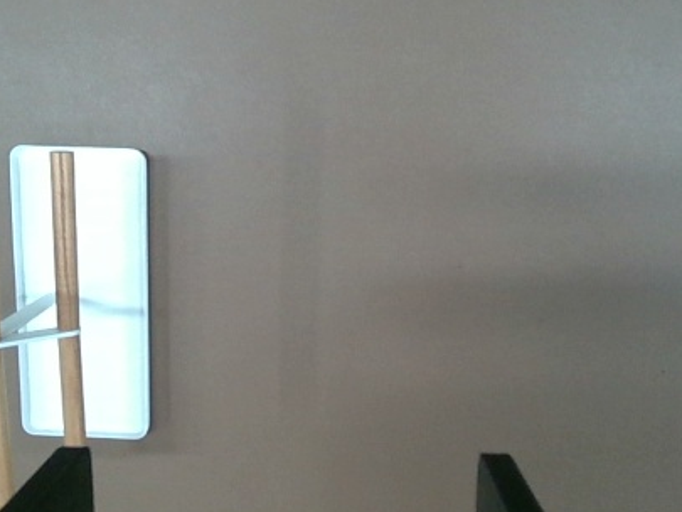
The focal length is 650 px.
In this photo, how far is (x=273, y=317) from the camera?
0.530 meters

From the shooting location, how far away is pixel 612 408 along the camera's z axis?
0.547 m

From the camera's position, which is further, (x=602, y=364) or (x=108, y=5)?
(x=602, y=364)

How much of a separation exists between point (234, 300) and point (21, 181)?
19.2 centimetres

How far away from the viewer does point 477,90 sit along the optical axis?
0.499 metres

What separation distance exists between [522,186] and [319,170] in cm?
16.0

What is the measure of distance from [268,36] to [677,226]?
1.160 feet

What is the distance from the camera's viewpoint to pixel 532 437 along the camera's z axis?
0.551m

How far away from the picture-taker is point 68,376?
16.94 inches

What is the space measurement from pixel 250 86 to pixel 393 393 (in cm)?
27.2

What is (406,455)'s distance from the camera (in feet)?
1.814

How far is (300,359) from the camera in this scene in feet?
1.762

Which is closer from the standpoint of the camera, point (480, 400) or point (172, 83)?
point (172, 83)

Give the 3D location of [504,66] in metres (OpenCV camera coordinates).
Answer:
(0.124, -0.144, 0.496)

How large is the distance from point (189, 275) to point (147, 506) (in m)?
0.208

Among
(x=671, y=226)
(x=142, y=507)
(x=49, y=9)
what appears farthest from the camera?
(x=142, y=507)

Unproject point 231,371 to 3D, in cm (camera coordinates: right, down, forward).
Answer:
(-9.0, 9.5, 53.8)

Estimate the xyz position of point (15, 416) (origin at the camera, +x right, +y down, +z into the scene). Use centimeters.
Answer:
(-27.5, 13.6, 54.5)

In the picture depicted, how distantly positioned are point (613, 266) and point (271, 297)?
0.275 m

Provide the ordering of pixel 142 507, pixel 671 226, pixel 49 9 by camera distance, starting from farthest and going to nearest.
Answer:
pixel 142 507 > pixel 671 226 > pixel 49 9

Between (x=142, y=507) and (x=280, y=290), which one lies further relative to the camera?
(x=142, y=507)

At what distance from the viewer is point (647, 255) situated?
0.524 metres

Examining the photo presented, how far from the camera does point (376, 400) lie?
0.544 meters
